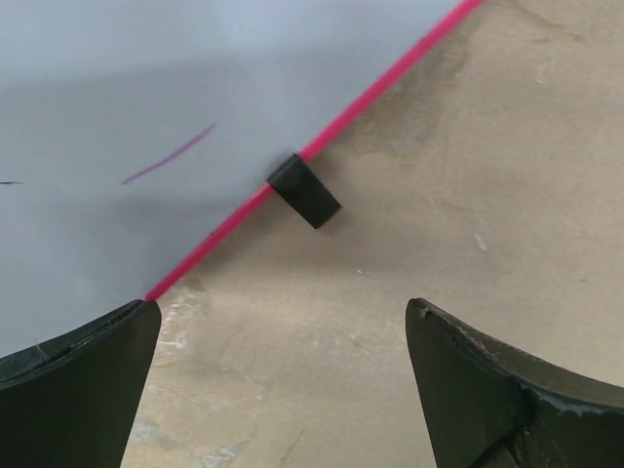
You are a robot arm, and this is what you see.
Question: How much distance separates the camera from the spot at pixel [465, 179]? Report lengths in mm. Tell me briefly.
Answer: Roughly 177 mm.

Question: Checking: how far is the spot at pixel [45, 363] from my camera right now? Report lengths in mm. Tell me briefly.
Answer: It's about 83 mm away.

Question: Is the spot at pixel [59, 106] further back in the scene than the spot at pixel [175, 415]?
Answer: Nope.

Question: Depth to the spot at pixel [85, 320], please. Report lengths in mm. Tell me briefly.
Answer: The spot at pixel [85, 320] sits about 181 mm away.

Question: Determine whether the spot at pixel [87, 145] is positioned at a distance of less than 300 mm from the camera.
Answer: Yep.

Question: camera to the spot at pixel [564, 332] distance pls
Report lengths in mm. Tell me briefly.
Answer: Roughly 196 mm from the viewpoint.

Question: The spot at pixel [59, 106] is how far from the spot at pixel [45, 363]? Report lengths in mm. Tell me briefly.
Answer: The distance is about 117 mm.

